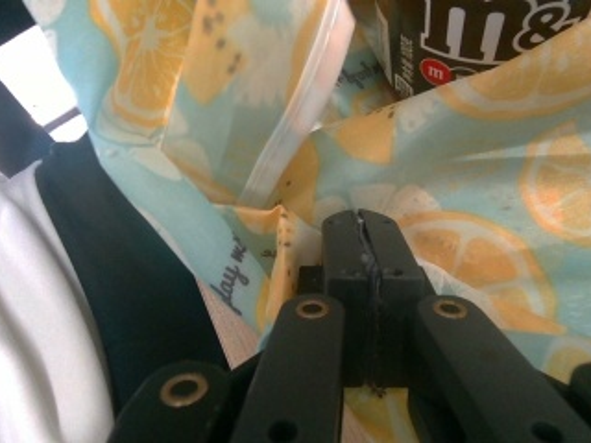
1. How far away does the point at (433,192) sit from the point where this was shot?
12.8 cm from the camera.
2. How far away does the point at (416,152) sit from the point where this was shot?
12.1 cm from the camera.
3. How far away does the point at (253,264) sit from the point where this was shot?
11.3 cm from the camera.
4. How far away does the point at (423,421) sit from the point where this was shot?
6.7 cm from the camera.
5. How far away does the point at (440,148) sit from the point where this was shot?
12.1 cm from the camera.
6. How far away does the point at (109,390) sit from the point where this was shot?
21.9 cm from the camera.
